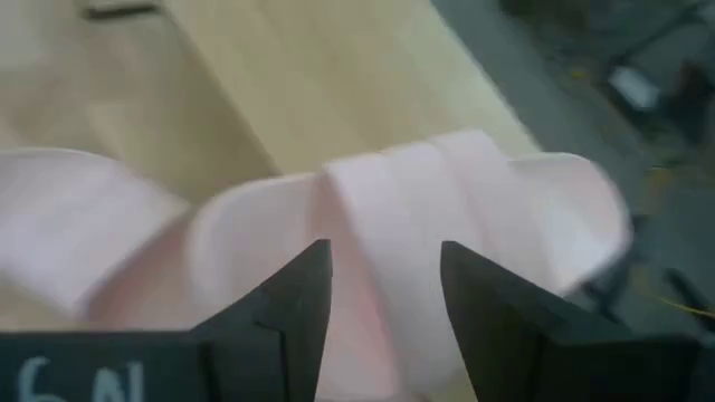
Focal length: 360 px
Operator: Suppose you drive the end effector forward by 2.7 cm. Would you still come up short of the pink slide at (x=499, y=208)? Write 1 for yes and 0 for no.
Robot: 1
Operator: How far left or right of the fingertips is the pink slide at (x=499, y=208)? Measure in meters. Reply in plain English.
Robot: Measured left/right from the fingertips, the pink slide at (x=499, y=208) sits 0.052 m right.
